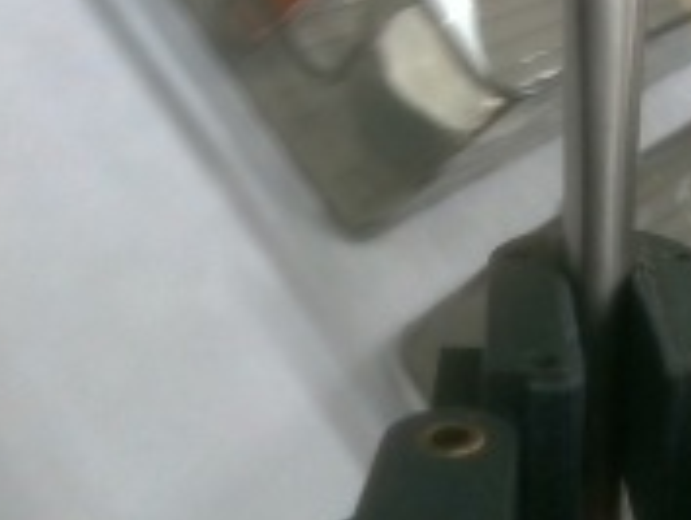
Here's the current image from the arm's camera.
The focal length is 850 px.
Pixel (681, 435) appears at a camera distance of 70 millimeters.
In this photo, of pixel (368, 216) and pixel (497, 216), the one closer to the camera is pixel (368, 216).
In camera coordinates, pixel (80, 349) has a depth of 202 millimeters.
As the crow flies, pixel (653, 291) to pixel (376, 330) is 157 millimeters.
Measured from the camera, the closer of pixel (653, 291) and pixel (376, 330) is pixel (653, 291).
